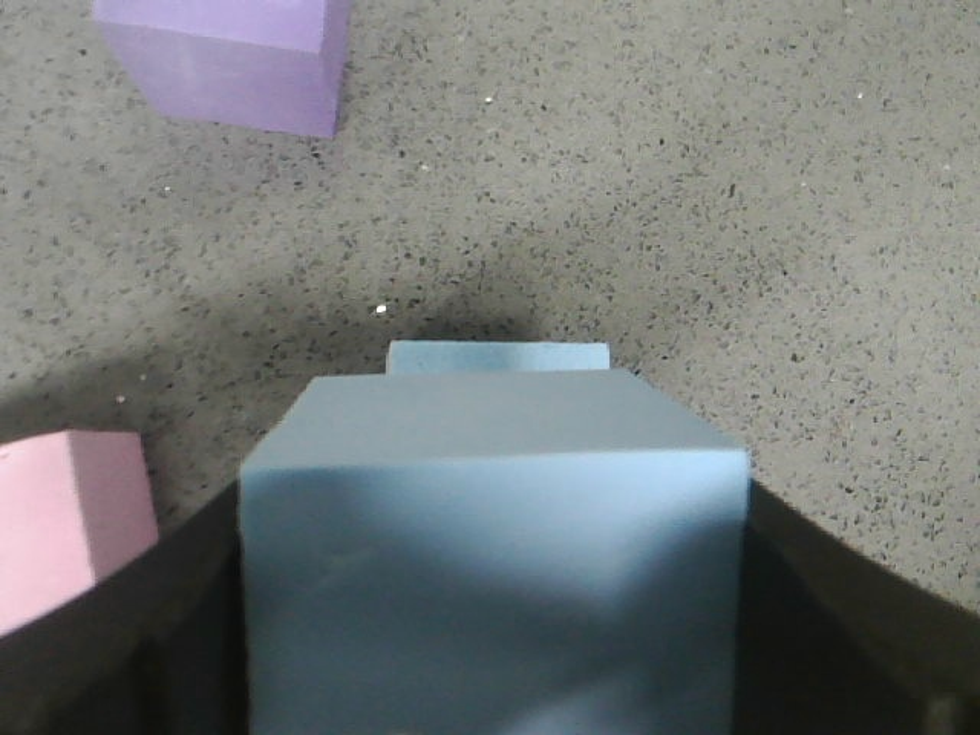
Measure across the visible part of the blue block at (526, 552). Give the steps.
Actual span ≈ 6.0 cm
Edges: (244, 552), (738, 552)
Apparent span = 738 - 244 = 494 px
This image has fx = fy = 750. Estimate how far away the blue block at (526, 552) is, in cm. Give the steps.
Depth = focal length × actual span / apparent span = 750 × 6.0 / 494 = 9.1 cm
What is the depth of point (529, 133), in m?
0.275
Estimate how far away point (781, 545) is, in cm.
8.6
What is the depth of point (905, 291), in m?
0.288
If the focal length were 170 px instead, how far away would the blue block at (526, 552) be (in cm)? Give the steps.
Depth = focal length × actual span / apparent span = 170 × 6.0 / 494 = 2.1 cm
